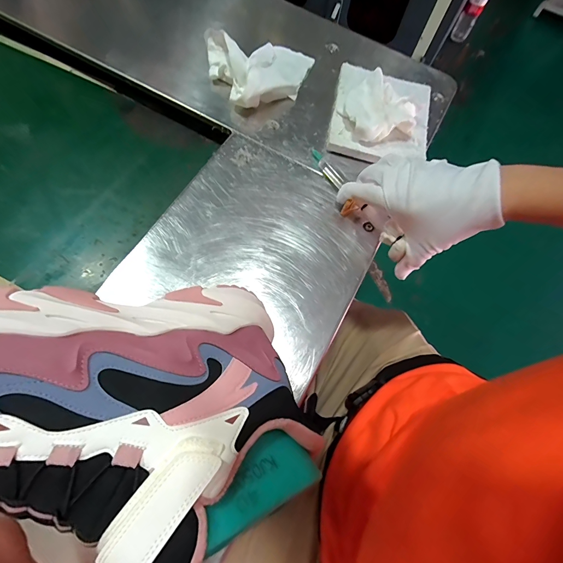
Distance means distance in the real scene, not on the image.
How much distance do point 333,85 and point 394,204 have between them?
0.248m

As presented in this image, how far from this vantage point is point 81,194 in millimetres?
398

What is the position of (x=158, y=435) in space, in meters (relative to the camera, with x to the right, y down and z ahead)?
(-0.066, 0.083, 0.169)

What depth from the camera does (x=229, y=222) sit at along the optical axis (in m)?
0.366

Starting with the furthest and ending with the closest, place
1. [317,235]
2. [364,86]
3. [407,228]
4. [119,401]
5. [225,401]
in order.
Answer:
[364,86], [317,235], [407,228], [225,401], [119,401]

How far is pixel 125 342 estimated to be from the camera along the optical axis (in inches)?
7.30

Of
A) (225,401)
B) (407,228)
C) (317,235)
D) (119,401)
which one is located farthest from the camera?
(317,235)

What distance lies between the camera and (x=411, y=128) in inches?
16.04

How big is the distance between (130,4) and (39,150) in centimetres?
140.9

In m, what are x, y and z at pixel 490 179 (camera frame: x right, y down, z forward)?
(0.187, -0.092, 0.281)

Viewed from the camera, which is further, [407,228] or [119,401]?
[407,228]

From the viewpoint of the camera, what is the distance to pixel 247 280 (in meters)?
0.344

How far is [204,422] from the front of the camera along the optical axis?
181 mm

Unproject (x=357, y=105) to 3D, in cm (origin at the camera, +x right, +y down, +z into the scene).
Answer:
(9.7, -22.4, 39.9)

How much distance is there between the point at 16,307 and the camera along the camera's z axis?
6.52 inches

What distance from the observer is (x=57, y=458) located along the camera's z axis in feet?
0.501

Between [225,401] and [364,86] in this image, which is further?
[364,86]

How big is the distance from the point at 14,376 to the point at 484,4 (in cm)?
236.9

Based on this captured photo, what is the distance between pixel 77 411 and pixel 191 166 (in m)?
0.347

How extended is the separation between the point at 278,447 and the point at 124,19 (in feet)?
6.124

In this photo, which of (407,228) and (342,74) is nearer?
(407,228)

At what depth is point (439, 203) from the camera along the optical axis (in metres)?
0.304

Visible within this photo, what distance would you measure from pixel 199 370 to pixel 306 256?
201 mm
